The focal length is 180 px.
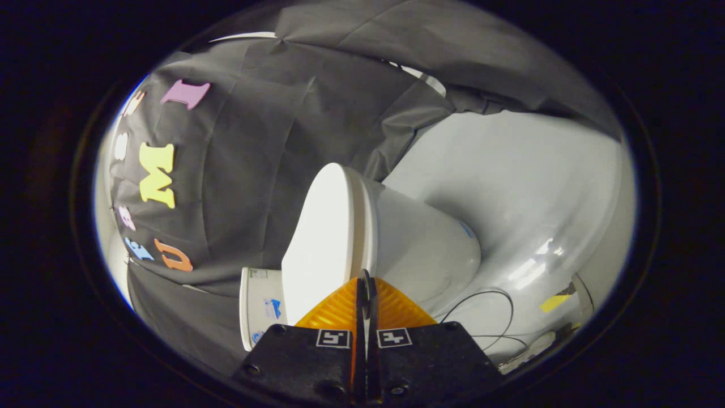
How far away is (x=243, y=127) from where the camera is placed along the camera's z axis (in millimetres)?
622

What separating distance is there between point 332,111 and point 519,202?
2.866 feet

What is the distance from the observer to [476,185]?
0.527 m

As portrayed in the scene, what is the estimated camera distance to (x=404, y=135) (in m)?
0.862

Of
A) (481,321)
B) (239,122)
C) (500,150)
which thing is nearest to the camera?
(481,321)

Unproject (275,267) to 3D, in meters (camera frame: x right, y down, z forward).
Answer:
(-0.673, 0.512, 1.141)

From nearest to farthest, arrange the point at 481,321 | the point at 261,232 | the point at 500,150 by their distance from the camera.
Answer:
the point at 481,321 → the point at 500,150 → the point at 261,232

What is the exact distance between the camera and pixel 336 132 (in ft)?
2.763

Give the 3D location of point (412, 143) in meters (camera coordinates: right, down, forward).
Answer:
(0.245, -0.398, 0.922)

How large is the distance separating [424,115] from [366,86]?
32.2cm

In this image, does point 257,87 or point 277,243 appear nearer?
point 257,87

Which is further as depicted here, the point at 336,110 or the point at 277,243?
the point at 277,243

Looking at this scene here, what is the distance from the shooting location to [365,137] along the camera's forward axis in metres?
0.901

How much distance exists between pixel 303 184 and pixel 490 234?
2.947 ft

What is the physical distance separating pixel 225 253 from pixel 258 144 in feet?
2.639

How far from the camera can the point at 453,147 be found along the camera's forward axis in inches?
25.96

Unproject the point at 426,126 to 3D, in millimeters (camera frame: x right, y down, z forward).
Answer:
(313, -491, 854)

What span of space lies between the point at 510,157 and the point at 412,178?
1.637 feet

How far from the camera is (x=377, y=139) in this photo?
91.6 centimetres

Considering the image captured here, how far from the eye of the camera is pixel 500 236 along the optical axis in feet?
1.333

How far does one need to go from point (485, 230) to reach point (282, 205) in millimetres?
965

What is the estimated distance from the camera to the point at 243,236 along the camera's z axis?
2.967 feet

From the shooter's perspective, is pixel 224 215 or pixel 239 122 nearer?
pixel 239 122
